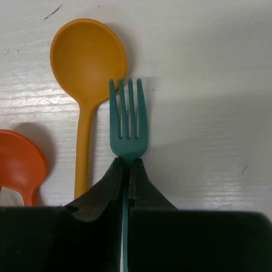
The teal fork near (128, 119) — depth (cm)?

14.3 cm

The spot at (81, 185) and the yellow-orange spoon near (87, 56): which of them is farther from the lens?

the spot at (81, 185)

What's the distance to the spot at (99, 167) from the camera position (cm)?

15.3 cm

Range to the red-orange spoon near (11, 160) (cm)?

14.7 cm

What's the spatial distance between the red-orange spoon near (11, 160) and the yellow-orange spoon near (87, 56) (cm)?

7.7 cm

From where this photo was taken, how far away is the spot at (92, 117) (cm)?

14.4 cm

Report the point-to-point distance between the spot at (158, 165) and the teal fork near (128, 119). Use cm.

3.4 cm

